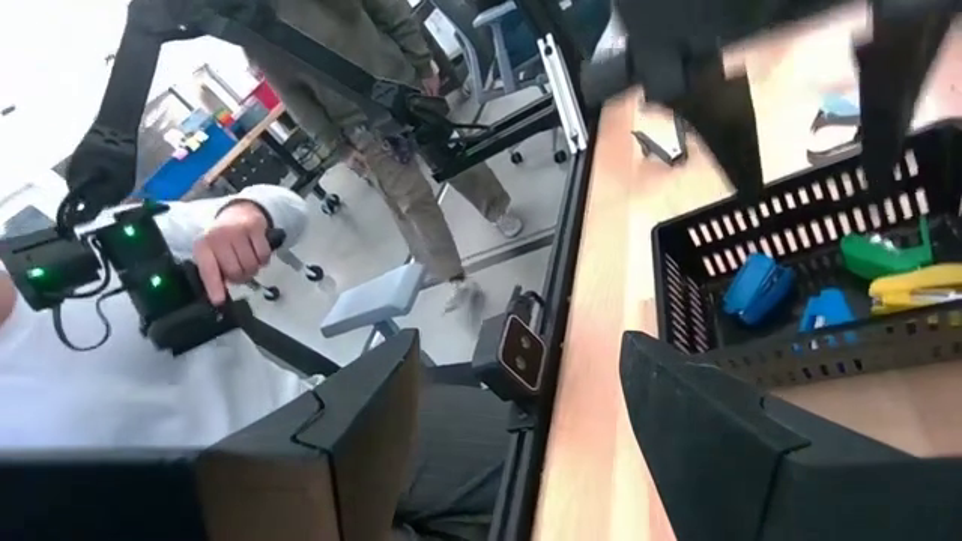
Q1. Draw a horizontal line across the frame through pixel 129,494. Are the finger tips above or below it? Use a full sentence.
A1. In the frame, the finger tips are above pixel 129,494.

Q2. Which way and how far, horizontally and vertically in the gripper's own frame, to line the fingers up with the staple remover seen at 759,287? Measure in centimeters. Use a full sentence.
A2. The in-plane displacement from the gripper axis to the staple remover seen at 759,287 amounts to 14.9 cm right and 5.1 cm down.

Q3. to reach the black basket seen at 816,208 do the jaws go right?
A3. Yes

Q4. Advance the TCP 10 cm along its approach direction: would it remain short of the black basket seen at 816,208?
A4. Yes

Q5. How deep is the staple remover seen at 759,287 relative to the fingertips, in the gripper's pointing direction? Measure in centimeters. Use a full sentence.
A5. The axial distance from the jaws to the staple remover seen at 759,287 is 16.0 cm.

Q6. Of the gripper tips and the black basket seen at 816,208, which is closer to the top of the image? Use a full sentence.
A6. The black basket seen at 816,208 is closer to the top edge than the gripper tips.

